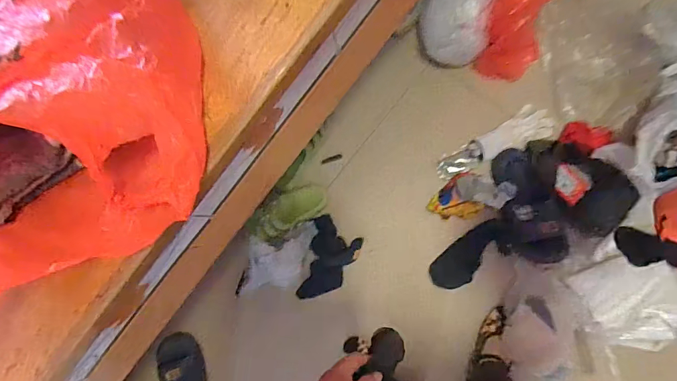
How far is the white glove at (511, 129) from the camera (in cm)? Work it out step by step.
Edge pixels: (480, 146), (554, 118)
True size ≈ 20.0 cm
Apparent size = √((554 − 480)² + (146 − 118)²) = 79 px
Focal length ≈ 400 px
Distance = focal length × true size ÷ apparent size = 400 × 20.0 ÷ 79 = 101.3 cm
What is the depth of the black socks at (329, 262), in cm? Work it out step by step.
Edge pixels: (329, 214), (309, 298)
True size ≈ 22.8 cm
Apparent size = √((329 − 309)² + (298 − 214)²) = 86 px
Distance = focal length × true size ÷ apparent size = 400 × 22.8 ÷ 86 = 106.0 cm
